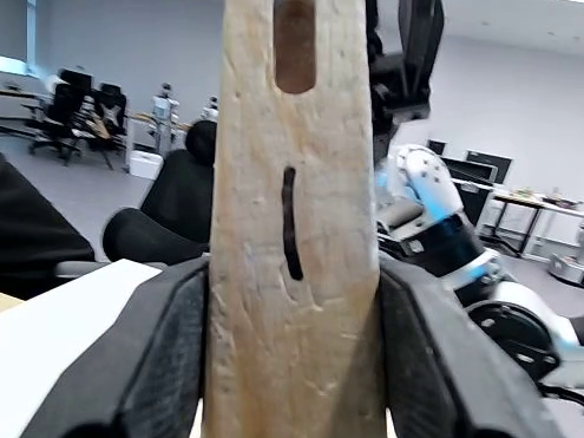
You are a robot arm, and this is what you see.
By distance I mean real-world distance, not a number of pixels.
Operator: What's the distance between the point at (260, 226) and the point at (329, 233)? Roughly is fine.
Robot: 16 mm
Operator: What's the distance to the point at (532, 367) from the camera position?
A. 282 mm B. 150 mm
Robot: A.
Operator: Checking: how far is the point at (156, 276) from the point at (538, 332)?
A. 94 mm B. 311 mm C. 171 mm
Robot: B.
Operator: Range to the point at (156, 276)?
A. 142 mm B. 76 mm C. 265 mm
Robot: B.
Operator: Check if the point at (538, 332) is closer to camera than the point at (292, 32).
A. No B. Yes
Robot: A.
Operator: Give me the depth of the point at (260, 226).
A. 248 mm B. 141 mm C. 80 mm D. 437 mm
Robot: C.
